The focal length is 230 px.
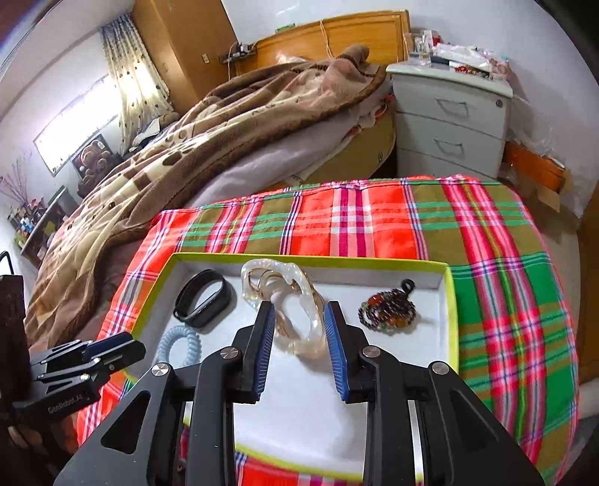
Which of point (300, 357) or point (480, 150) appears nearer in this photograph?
point (300, 357)

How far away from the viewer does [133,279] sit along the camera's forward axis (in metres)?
0.277

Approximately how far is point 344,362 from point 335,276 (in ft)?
0.379

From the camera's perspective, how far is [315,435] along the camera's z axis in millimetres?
124

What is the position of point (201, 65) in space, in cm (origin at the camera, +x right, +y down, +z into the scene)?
(-77.2, -148.3, 126.8)

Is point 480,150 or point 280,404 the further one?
point 480,150

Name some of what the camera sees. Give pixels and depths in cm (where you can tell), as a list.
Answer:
- black band (202,297)
- grey nightstand (449,123): 51.3 cm
- plaid cloth (487,262): 16.2 cm
- pale blue spiral hair tie (176,342)
- dark bead bracelet (388,310)

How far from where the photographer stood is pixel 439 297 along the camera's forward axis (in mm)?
158

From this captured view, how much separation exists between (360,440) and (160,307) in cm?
23.5

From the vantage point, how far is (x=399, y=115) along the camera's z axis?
62.3 cm

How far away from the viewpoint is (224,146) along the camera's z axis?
0.483 meters

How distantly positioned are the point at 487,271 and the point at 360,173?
593mm

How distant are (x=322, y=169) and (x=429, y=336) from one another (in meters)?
0.525

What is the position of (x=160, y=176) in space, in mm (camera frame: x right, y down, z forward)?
(-468, -255, 654)

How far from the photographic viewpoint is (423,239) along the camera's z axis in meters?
0.200

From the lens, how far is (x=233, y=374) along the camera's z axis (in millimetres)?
71

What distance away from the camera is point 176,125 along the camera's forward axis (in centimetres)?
101.7

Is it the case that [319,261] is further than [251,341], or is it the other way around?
[319,261]
